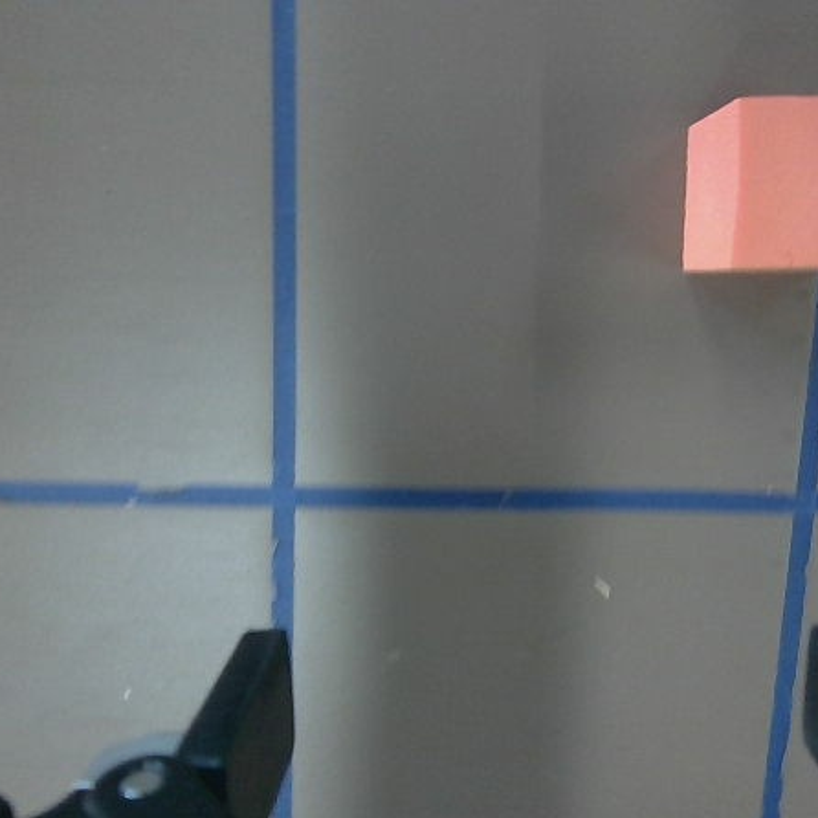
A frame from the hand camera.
Lateral offset direction of the orange block located at (793, 182) relative to the TCP: left or right?
Options: right | left
=> right
The orange block located at (793, 182) — how far ahead of the fingertips along the approach axis?
Options: 4 inches | 7 inches | 3 inches
=> 7 inches
Measure how far the orange block located at (793, 182) sits above or below the gripper's centerline in the wrist view.
Options: 4 inches down | 4 inches up
=> 4 inches up
